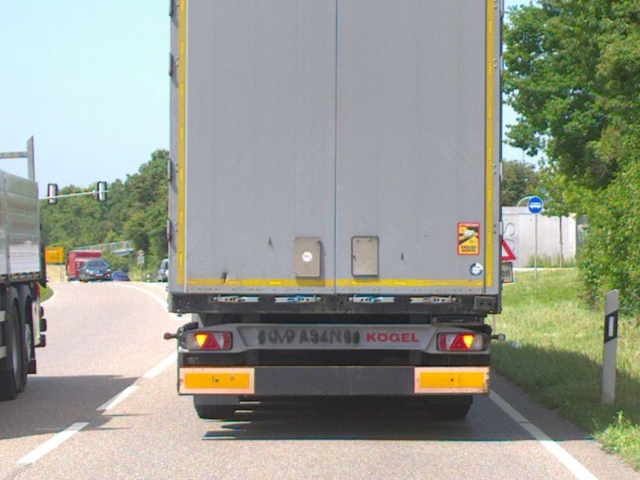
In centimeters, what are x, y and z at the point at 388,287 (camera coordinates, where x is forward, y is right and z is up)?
(1891, 51, -35)

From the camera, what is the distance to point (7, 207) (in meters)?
22.9

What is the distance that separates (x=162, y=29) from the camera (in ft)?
61.7

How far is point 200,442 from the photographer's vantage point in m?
19.3

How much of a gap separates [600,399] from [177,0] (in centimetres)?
651

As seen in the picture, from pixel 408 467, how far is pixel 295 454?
4.41 ft

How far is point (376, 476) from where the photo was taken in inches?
653

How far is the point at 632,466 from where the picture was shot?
57.0 feet

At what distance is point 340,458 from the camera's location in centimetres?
1780

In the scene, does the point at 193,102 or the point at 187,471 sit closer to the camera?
the point at 187,471

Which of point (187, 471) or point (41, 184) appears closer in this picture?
point (187, 471)

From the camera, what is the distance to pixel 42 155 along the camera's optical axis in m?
29.9

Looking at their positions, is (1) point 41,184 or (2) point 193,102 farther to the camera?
(1) point 41,184

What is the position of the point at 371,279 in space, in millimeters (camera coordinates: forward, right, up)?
(18907, 380, -289)

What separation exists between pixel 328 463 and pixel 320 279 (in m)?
1.70

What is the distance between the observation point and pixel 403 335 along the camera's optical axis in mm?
18933

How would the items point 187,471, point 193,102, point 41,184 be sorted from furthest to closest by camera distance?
1. point 41,184
2. point 193,102
3. point 187,471

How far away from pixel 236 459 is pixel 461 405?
3.71 m

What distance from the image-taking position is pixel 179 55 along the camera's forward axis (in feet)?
62.0

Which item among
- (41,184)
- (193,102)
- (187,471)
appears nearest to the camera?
(187,471)

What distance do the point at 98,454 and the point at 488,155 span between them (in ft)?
11.8

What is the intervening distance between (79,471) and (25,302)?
899cm

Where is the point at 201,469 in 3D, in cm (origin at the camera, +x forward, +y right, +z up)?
(1716, -79, -153)
